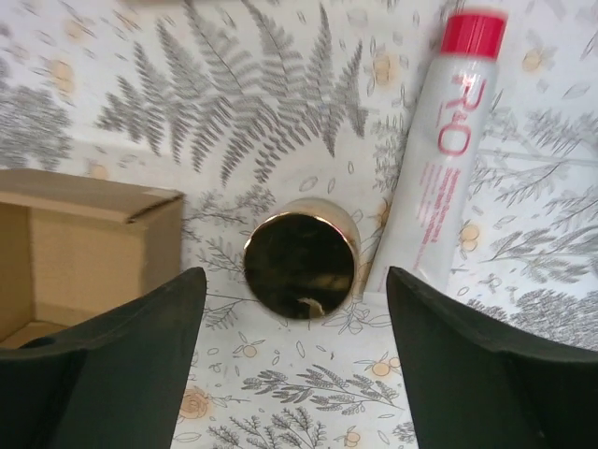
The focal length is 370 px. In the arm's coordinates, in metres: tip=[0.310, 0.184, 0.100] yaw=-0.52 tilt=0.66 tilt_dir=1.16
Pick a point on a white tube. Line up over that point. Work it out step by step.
White tube: pixel (447, 150)
Going straight down, the gripper lands at: (301, 257)
Error right in the picture ≈ 0.071 m
Error up in the picture ≈ 0.050 m
Picture right, in the arm's axes = (cos(yaw), sin(yaw)) = (cos(-0.52), sin(-0.52)) = (0.868, -0.497)
Picture up, in the arm's axes = (-sin(yaw), cos(yaw)) = (0.497, 0.868)
Move = error right × picture right + error up × picture up = 0.071 × (0.868, -0.497) + 0.050 × (0.497, 0.868) = (0.086, 0.008) m
Goal = tip + move = (0.310, 0.184) + (0.086, 0.008) = (0.396, 0.192) m
Distance to move = √(0.086² + 0.008²) = 0.086 m
Lined up before the move (within 0.02 m)? 0.086 ≥ 0.02, so no
